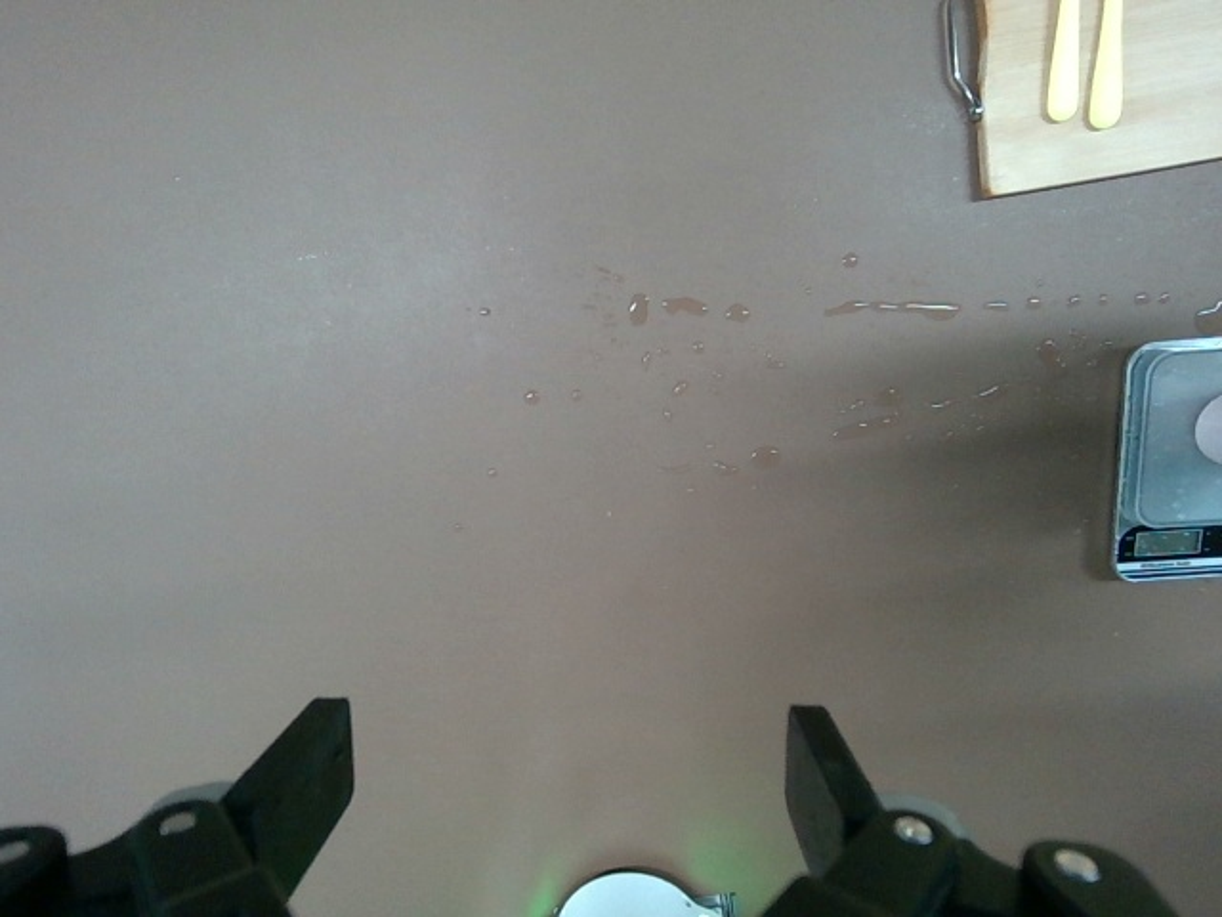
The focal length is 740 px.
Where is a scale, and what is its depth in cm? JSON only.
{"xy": [1169, 486], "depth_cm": 59.3}
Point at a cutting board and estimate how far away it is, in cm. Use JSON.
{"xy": [1169, 125], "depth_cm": 56.1}
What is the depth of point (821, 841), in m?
0.13
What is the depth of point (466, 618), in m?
0.67
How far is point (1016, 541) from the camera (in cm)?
64.7
